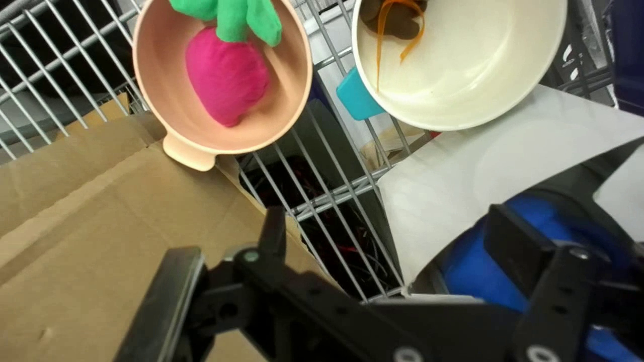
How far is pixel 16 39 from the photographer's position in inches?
12.22

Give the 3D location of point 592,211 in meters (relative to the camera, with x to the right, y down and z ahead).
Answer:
(0.135, 0.015, 0.184)

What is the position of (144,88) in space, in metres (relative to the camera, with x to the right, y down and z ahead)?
(-0.119, -0.062, 0.249)

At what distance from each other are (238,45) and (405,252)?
0.545 ft

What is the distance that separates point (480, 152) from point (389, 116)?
0.086m

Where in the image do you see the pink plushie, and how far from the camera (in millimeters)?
(226, 78), 240 millimeters

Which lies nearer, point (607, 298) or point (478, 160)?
point (607, 298)

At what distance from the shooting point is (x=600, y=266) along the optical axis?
0.366 feet

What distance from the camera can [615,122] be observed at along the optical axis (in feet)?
0.623

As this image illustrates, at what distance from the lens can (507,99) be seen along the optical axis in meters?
0.249

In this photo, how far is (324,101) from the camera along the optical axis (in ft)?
0.998

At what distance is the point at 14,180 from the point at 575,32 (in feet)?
1.230

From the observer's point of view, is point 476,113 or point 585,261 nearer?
point 585,261

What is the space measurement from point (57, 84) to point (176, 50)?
129 millimetres

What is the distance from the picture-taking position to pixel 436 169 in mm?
259

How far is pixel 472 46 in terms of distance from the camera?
0.271 metres

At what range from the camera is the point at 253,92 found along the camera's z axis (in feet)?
0.816

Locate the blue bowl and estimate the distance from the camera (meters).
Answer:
(483,86), 0.274 meters
